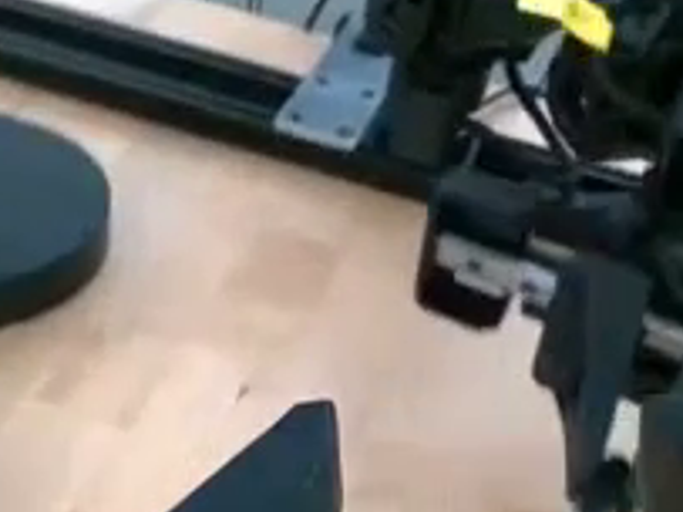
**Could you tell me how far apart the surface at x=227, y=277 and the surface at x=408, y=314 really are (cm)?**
Somewhere around 9.2 cm.

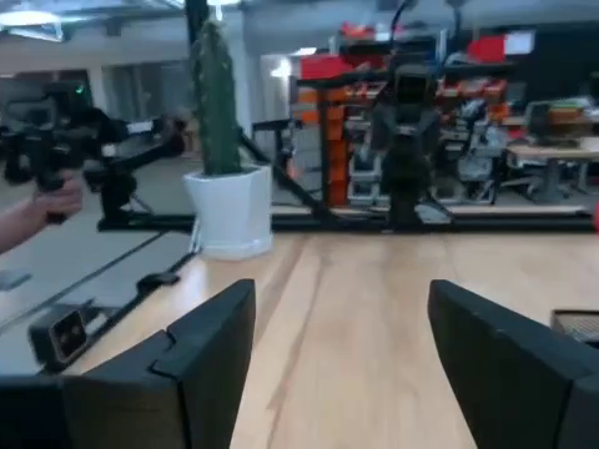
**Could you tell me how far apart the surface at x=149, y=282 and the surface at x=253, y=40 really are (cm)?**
Somewhere around 493.2 cm.

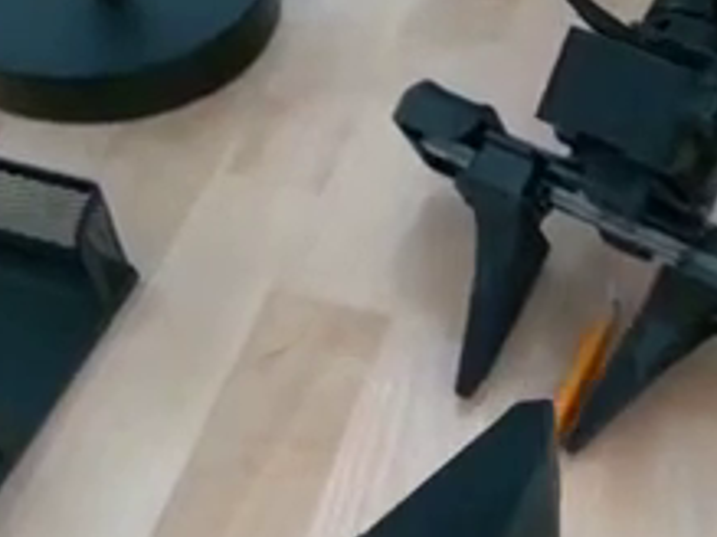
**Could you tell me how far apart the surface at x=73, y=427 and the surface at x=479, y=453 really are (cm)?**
Somewhere around 32.5 cm.

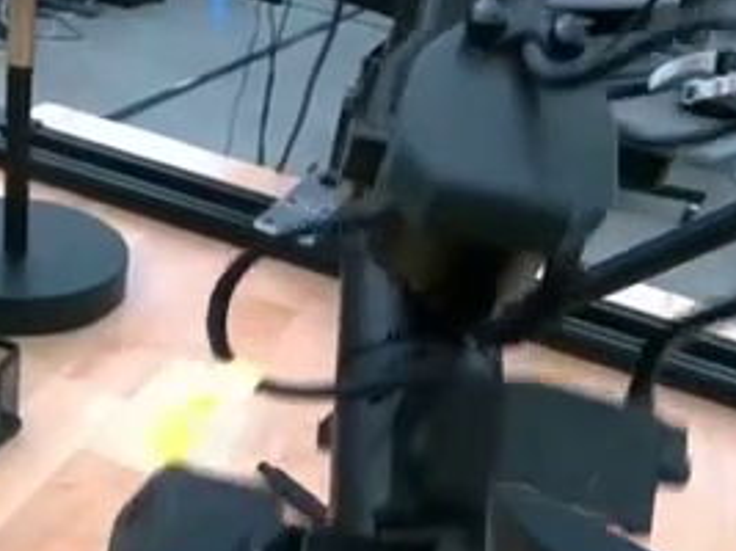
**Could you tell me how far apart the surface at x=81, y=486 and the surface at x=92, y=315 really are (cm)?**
Somewhere around 15.7 cm.

